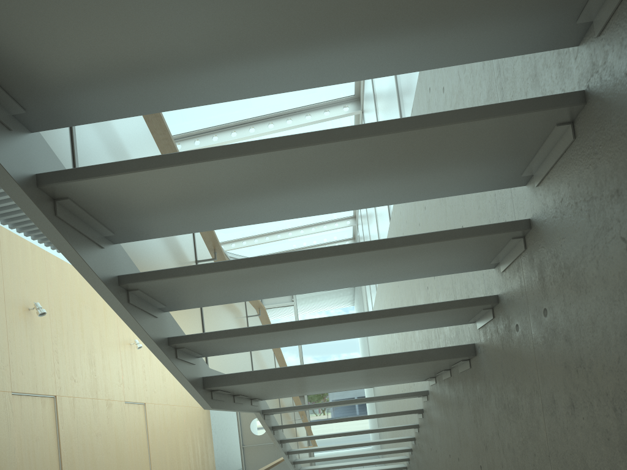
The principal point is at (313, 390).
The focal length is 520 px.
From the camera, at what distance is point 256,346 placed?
2.73 meters

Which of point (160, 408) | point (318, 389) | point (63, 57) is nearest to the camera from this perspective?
point (63, 57)

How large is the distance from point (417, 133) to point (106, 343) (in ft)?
27.5

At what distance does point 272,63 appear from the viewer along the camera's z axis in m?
1.31

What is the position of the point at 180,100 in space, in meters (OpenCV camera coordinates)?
(-0.36, -0.79, 1.41)

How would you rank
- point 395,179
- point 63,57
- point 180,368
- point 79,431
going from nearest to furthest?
point 63,57 → point 395,179 → point 180,368 → point 79,431

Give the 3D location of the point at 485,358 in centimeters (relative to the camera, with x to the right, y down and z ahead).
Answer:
(87, -16, 265)

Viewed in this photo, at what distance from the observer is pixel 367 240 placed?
10.5 metres

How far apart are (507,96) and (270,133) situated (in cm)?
710

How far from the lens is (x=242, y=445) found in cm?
1477

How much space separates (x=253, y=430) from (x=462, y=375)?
1201cm

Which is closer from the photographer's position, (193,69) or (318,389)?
(193,69)

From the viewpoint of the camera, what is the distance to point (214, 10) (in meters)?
1.12

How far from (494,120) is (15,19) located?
115 cm

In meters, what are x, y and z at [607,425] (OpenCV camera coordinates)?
(0.83, 0.10, 1.47)

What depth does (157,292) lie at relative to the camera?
2092mm

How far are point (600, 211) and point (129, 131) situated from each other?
6.40ft

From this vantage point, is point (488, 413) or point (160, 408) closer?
point (488, 413)

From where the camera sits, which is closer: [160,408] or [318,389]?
[318,389]

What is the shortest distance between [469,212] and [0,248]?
5.97 metres

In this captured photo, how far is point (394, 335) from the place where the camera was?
7.09m

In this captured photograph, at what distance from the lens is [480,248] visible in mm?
1994

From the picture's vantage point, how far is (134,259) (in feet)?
7.16
